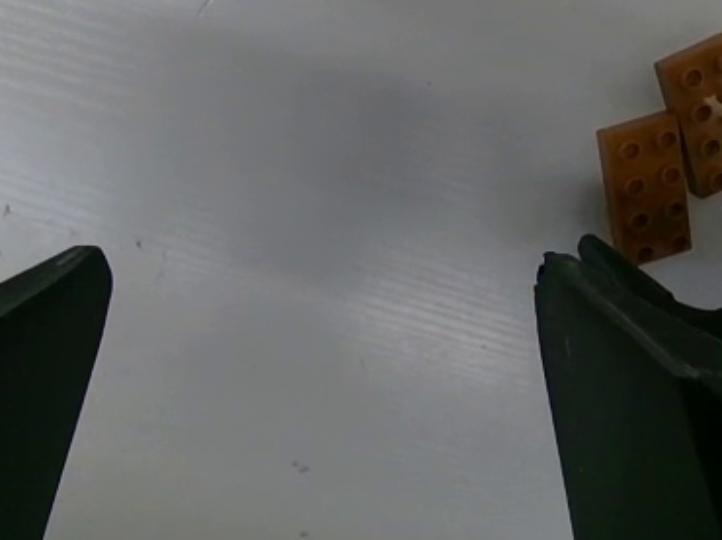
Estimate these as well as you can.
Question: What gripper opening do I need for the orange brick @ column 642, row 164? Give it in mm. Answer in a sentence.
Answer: The breadth of the orange brick @ column 642, row 164 is about 33 millimeters.

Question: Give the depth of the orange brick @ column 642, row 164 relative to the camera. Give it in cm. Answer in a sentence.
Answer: The orange brick @ column 642, row 164 lies at roughly 31.5 centimeters from the camera.

